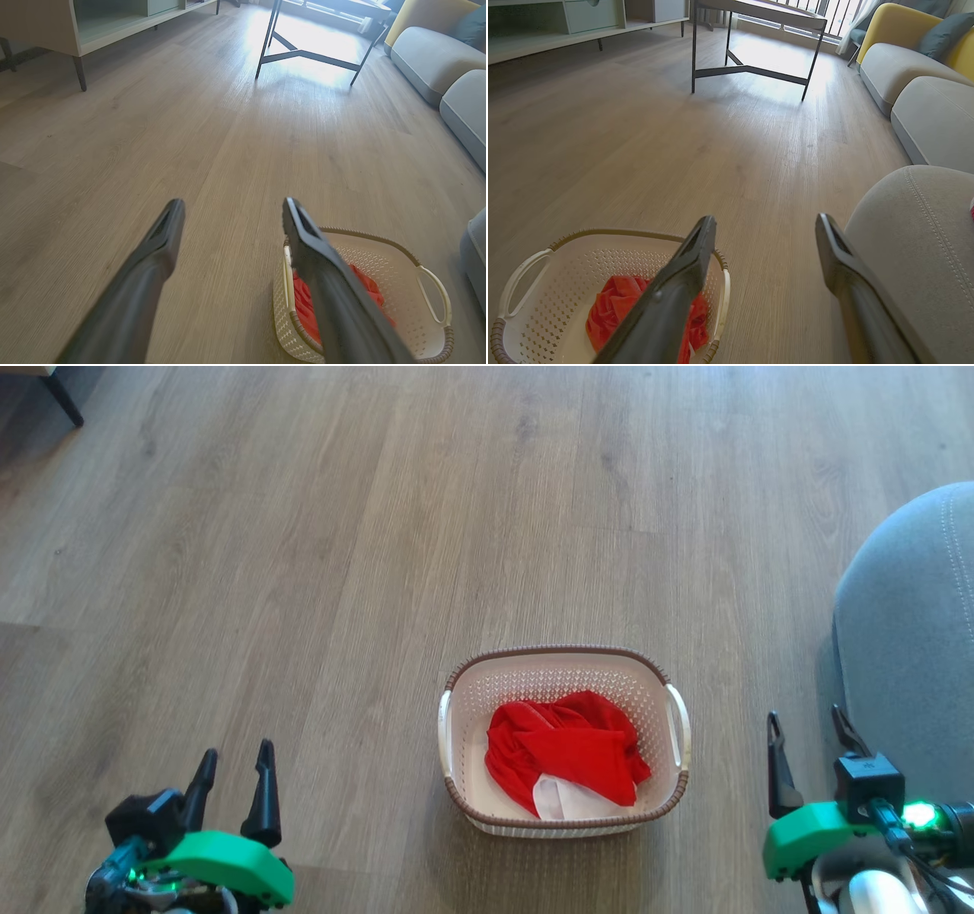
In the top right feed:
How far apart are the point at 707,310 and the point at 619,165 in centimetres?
58.3

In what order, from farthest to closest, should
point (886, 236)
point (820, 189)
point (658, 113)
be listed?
point (658, 113) → point (820, 189) → point (886, 236)

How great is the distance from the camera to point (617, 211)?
70.5 cm

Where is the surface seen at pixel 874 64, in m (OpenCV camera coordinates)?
(1.150, -0.951, 1.872)

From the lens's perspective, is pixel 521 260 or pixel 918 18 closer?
pixel 521 260

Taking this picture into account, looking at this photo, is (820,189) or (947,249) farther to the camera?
(820,189)

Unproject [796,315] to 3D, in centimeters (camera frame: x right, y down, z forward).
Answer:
(14.0, 29.1, 52.8)

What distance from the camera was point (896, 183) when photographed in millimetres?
405

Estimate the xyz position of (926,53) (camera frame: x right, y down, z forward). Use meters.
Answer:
(1.607, -1.072, 1.851)

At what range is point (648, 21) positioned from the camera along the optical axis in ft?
6.067

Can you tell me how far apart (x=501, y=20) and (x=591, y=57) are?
0.428 meters

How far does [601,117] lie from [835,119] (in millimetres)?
1177

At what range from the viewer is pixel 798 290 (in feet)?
1.880

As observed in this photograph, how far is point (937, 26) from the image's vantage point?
1.859 metres

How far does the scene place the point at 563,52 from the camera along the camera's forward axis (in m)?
1.643

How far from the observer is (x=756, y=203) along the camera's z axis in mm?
784

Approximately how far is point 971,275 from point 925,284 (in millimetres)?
50

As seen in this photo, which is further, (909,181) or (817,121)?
(817,121)

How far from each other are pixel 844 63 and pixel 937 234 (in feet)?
9.815

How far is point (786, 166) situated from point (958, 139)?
616 millimetres

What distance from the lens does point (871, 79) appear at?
1824 millimetres

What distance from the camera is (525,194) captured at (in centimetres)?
72.0

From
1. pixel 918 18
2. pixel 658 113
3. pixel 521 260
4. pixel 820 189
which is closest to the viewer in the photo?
pixel 521 260
